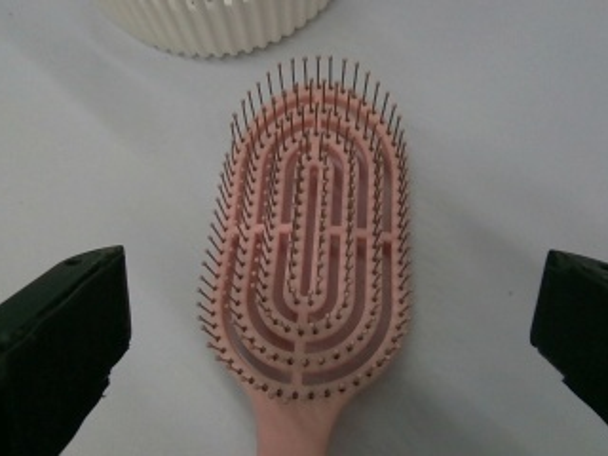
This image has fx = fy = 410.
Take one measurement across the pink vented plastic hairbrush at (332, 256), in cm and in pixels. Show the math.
True size ≈ 7.6 cm
Edges: (208, 256), (409, 256)
Size in the image = 409 − 208 = 201 px
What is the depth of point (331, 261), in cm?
14.9
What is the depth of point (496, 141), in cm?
17.0
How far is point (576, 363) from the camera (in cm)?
7.8
